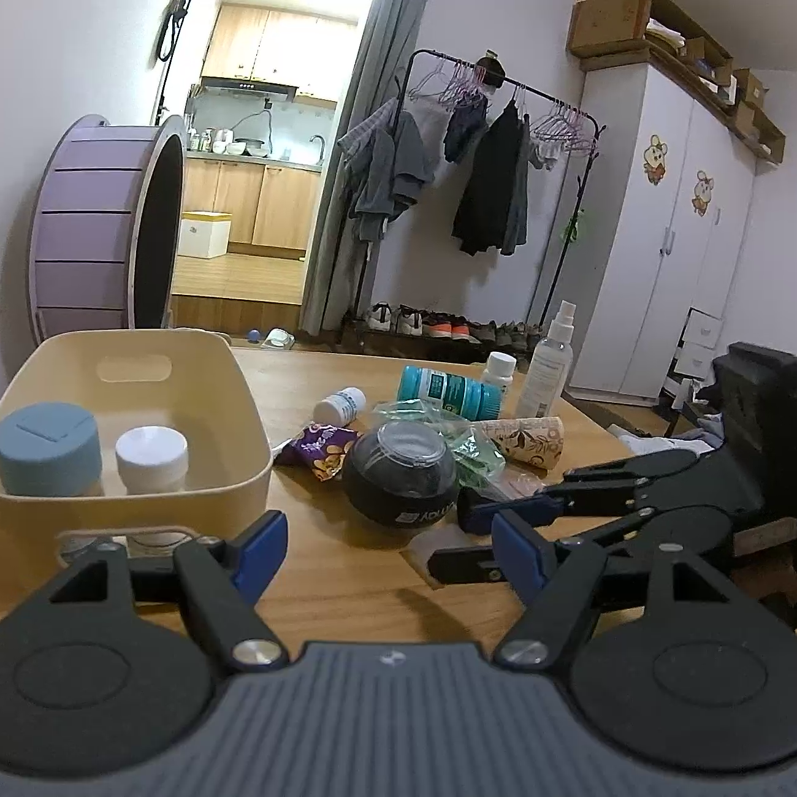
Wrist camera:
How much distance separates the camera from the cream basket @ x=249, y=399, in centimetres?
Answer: It's roughly 23.8 cm from the lens.
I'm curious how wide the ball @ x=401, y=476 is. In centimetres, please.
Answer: About 6.7 cm across.
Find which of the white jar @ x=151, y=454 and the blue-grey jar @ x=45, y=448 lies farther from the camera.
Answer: The white jar is farther.
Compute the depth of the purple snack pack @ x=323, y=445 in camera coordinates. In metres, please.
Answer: Roughly 0.319 m.
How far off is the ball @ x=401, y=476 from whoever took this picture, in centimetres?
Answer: 25.1 cm from the camera.
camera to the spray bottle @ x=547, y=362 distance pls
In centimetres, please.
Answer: Its depth is about 41.3 cm.
